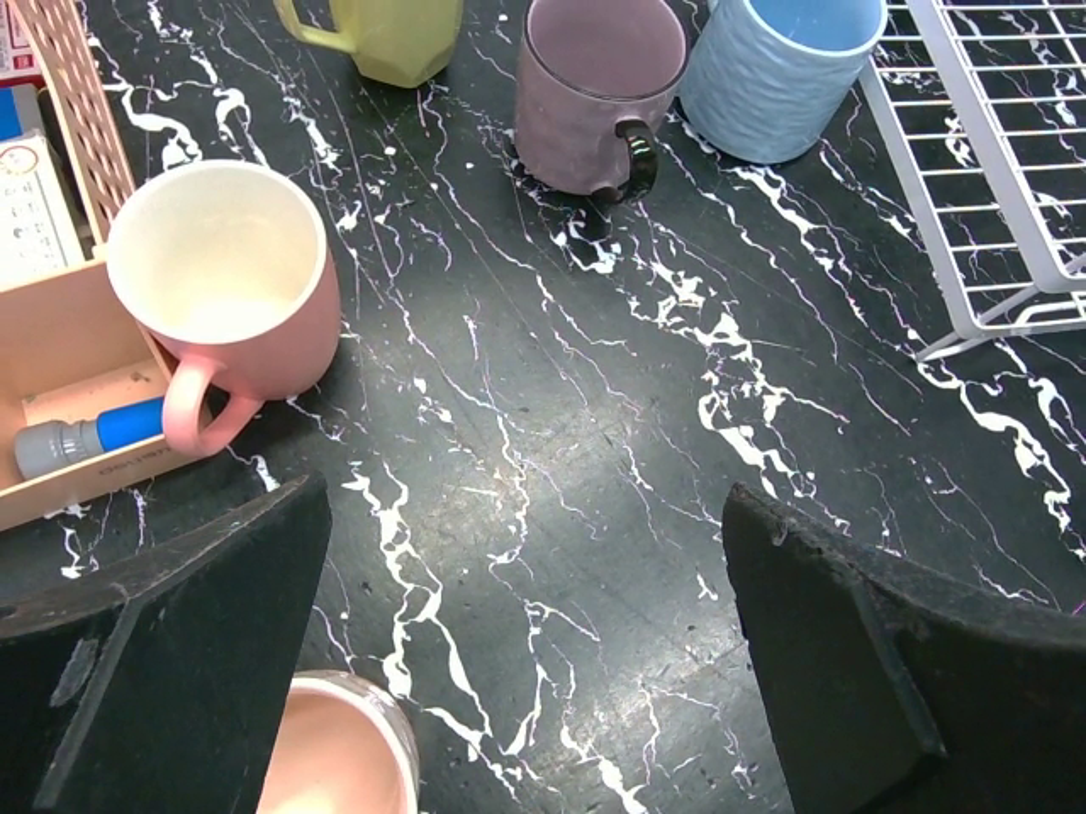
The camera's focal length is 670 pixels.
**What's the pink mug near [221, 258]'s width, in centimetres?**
7.2 cm.

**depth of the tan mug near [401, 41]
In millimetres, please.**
376 mm.

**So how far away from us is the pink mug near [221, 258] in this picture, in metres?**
0.302 m.

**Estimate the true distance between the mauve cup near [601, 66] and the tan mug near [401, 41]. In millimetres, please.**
115 mm.

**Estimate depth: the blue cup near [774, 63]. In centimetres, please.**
37.0 cm.

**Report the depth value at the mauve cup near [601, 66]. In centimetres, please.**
38.3 cm.

